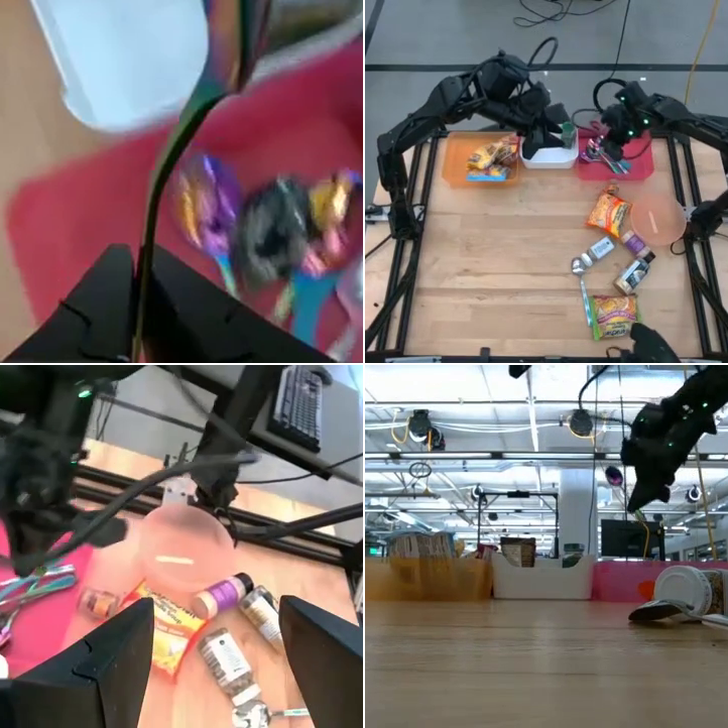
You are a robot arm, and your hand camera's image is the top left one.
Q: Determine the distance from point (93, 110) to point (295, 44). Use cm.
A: 12.7
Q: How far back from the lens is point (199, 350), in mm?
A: 65
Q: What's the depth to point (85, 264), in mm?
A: 269
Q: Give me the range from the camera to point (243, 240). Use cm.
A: 25.2
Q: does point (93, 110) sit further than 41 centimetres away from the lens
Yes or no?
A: No
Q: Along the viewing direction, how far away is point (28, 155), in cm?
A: 28.6
